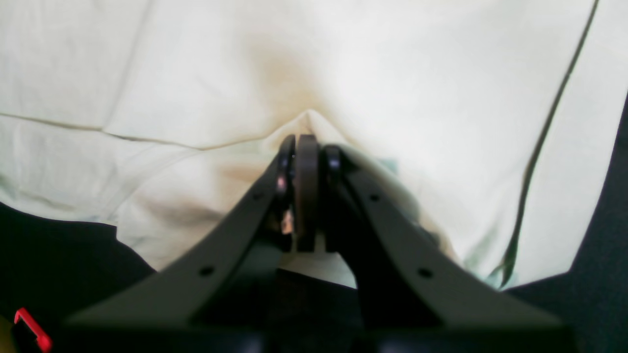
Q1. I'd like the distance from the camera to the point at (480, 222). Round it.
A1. 16 cm

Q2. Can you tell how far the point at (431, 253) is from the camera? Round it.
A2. 6 cm

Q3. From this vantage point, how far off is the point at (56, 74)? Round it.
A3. 18 cm

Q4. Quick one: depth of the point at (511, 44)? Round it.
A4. 14 cm

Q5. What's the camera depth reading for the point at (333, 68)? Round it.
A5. 15 cm

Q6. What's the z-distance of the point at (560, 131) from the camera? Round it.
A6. 15 cm

